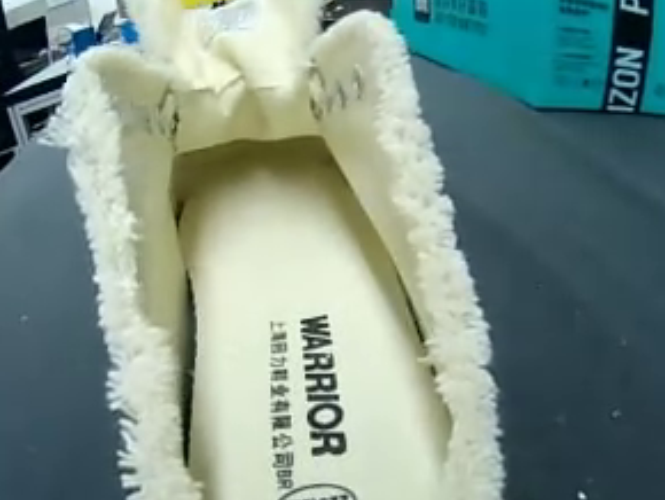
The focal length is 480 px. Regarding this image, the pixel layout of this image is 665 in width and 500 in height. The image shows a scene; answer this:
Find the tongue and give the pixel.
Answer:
[221, 53]

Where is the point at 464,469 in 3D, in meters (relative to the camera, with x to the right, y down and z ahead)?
(0.021, 0.033, 0.067)

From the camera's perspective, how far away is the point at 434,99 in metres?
0.418

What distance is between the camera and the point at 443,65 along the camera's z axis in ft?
1.792

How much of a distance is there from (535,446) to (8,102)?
1.495 metres

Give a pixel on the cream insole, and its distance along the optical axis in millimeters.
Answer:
(310, 349), 119 millimeters

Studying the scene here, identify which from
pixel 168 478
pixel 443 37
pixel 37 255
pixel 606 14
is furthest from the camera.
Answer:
pixel 443 37

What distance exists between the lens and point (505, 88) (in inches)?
17.01

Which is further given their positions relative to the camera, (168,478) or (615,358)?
(615,358)

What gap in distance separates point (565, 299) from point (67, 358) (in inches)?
7.87

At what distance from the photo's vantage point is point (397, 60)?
10.8cm

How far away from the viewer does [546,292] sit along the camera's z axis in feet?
0.600

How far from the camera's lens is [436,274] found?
84 millimetres

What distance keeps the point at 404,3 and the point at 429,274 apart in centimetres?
62.3

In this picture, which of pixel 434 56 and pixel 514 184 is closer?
pixel 514 184

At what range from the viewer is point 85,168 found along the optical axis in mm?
94

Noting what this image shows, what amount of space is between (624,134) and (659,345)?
11.26 inches

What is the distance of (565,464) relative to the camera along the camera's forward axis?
117 mm

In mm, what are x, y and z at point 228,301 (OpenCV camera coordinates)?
(-29, 14, 130)
